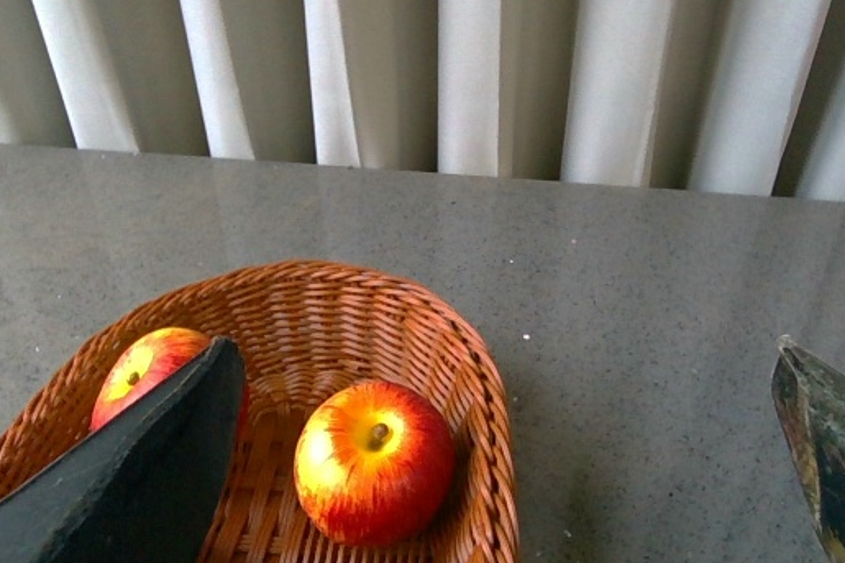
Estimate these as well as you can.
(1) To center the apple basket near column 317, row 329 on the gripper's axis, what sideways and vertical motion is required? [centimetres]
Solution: 8.8 cm to the left; 19.8 cm down.
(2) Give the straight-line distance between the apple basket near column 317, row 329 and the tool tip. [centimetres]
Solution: 33.1 cm.
